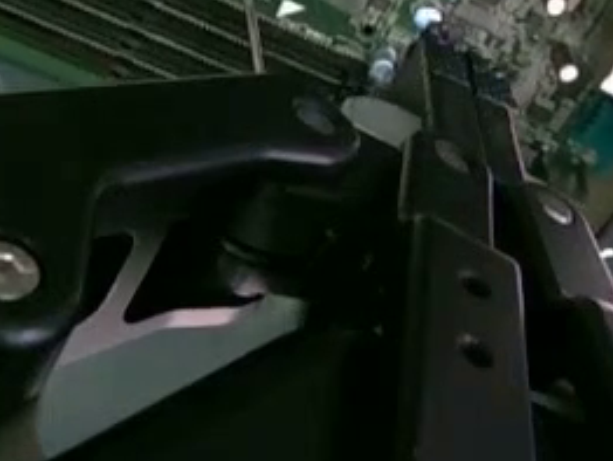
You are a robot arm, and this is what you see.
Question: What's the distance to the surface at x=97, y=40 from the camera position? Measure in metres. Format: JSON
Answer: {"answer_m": 0.274}

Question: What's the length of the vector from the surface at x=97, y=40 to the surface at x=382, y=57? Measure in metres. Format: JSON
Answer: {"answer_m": 0.084}

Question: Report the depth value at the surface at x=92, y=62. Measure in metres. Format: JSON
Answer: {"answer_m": 0.279}

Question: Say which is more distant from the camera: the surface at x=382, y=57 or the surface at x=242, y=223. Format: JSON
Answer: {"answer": "surface at x=382, y=57"}

